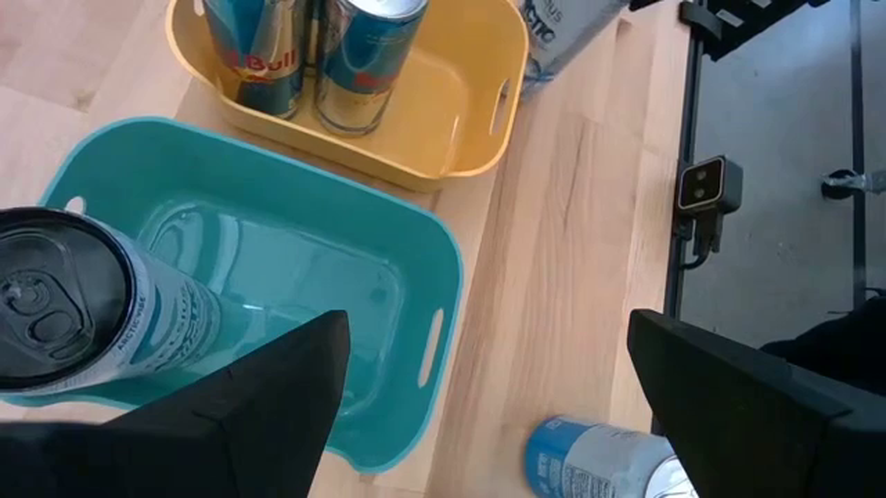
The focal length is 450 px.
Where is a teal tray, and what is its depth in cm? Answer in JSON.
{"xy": [296, 241], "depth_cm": 30.8}
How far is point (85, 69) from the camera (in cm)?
28.8
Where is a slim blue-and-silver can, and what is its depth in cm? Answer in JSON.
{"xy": [256, 26], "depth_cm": 21.6}
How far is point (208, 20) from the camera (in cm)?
22.8
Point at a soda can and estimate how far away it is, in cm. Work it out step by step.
Location: (108, 318)
Edge pixels: (110, 228), (110, 379)
Apparent span = 379 - 228 = 151 px
Actual span ~ 4.8 cm
Depth = focal length * actual span / apparent span = 450 * 4.8 / 151 = 14.3 cm
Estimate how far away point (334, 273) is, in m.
0.31
